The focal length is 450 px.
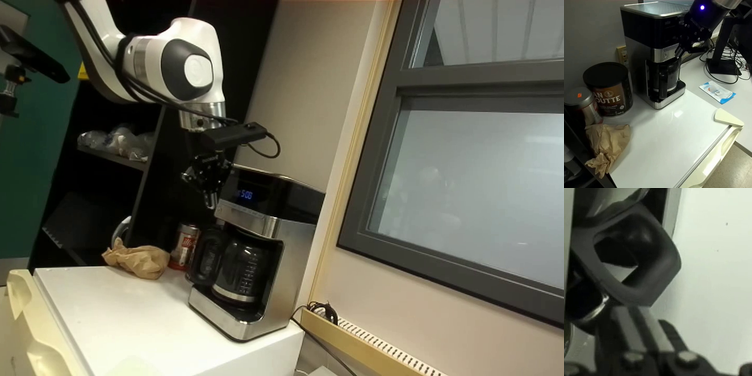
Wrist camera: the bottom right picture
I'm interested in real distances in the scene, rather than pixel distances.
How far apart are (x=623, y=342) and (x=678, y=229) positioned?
0.281 meters

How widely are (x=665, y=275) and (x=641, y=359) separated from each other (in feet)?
0.587

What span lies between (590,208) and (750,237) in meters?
0.188

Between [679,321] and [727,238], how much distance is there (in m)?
0.088

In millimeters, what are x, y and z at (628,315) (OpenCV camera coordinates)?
(-11, 12, 163)

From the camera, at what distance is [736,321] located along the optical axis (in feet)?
1.408

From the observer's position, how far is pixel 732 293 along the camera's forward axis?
42.3 cm

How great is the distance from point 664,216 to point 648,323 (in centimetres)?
22.1

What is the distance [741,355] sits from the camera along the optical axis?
43.7 centimetres

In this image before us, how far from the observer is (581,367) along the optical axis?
122 mm

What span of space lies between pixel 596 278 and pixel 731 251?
0.208 m

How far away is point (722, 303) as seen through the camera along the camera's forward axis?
42.8cm

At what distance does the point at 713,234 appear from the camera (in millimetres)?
414

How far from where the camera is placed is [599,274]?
0.235 m

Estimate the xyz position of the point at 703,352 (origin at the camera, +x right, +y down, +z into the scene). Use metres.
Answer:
(0.041, 0.066, 0.446)

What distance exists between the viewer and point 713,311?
0.432 meters

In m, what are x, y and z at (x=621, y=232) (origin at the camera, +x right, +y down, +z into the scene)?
(-0.027, -0.036, 0.331)

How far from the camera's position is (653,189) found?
36.3 cm
